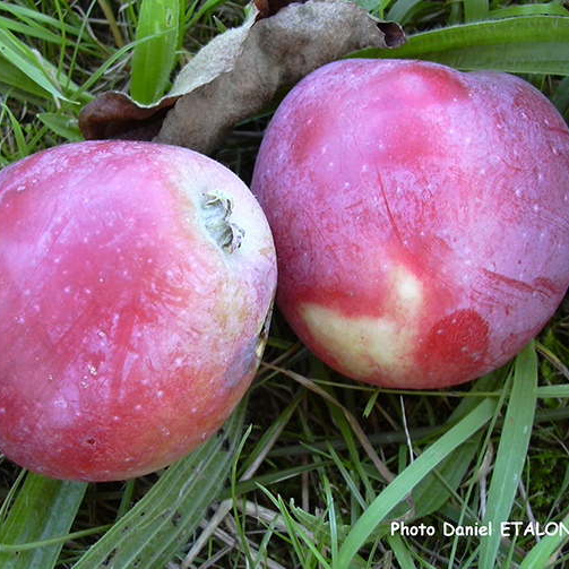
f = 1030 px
<question>From end to end, how long is the apple calyx, in centimetres? Number only.</question>
<answer>1.3</answer>
